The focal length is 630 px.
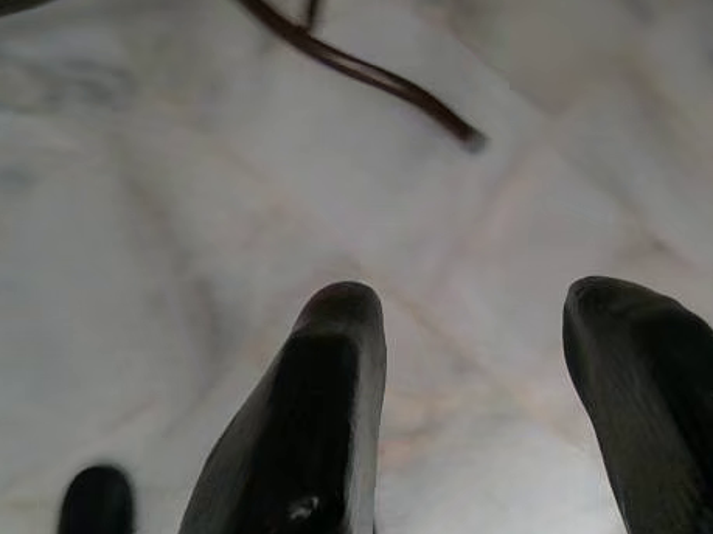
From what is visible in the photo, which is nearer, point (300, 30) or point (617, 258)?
point (300, 30)

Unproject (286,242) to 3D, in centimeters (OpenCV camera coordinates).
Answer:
(-7.7, -2.7, 71.0)

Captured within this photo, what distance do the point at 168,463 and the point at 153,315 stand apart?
15.3 centimetres

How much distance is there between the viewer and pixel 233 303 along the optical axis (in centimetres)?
68.5

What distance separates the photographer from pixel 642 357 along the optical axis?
0.068m

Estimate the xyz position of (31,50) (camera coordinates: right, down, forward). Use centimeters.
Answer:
(-40.8, -27.4, 82.6)

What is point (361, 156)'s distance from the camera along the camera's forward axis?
0.751 metres

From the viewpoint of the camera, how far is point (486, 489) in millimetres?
634

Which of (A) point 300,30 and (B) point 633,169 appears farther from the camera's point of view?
(B) point 633,169

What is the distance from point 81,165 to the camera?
78.5 cm

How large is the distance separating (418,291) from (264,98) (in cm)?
31.1

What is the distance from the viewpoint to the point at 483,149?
0.757 metres

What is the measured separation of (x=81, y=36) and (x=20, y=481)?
1.750ft

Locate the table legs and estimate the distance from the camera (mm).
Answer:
[302,33], 637 mm

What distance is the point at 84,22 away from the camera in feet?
2.711

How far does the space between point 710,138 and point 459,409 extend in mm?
474

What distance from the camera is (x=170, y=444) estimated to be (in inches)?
25.32

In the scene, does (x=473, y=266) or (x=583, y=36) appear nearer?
(x=473, y=266)
